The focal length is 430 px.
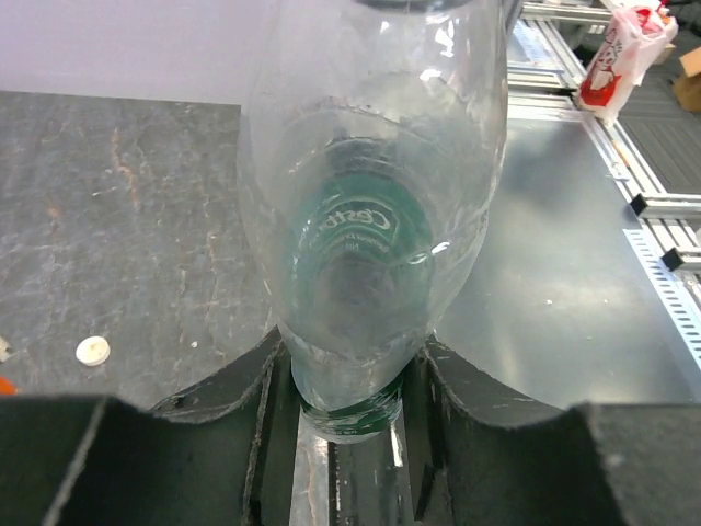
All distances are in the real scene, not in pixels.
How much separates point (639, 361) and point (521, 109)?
1.755 ft

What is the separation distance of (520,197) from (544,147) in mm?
160

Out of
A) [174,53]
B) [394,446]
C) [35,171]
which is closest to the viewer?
[394,446]

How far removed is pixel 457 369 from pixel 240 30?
759 millimetres

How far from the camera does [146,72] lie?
29.15 inches

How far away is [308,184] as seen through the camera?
8.5 centimetres

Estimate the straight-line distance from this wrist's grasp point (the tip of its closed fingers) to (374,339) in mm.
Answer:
56

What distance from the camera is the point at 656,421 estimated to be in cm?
3.3

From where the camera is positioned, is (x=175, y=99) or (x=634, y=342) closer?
(x=634, y=342)

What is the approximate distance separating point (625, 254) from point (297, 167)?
69.8 centimetres

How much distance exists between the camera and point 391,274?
8.8 centimetres

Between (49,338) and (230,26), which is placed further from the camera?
(230,26)

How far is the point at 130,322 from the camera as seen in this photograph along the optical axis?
49.2cm

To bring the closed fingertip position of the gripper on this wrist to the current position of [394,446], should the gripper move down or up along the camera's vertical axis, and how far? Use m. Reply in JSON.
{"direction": "down", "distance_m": 0.170}

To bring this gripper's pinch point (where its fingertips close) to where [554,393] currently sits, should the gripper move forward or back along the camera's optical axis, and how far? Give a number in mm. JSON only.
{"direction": "forward", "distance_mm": 346}

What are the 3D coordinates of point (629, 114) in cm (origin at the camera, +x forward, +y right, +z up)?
(233.4, 149.9, 82.5)

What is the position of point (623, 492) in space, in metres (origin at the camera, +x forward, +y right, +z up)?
(0.031, 0.019, -0.017)

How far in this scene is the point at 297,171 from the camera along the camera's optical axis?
0.280ft

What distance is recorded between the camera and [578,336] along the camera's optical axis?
54.6cm

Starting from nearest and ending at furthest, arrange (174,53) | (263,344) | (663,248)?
(263,344) → (663,248) → (174,53)

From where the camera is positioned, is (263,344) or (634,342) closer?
(263,344)

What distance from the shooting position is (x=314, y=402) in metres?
0.117

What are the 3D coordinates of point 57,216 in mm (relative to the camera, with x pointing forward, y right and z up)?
(568, -401, 64)

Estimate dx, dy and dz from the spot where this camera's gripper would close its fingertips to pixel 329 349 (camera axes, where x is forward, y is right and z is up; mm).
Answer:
(-55, -4, 0)

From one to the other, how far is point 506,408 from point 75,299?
56.0 cm

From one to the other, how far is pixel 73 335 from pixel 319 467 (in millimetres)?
308

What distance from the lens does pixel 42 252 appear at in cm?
53.3
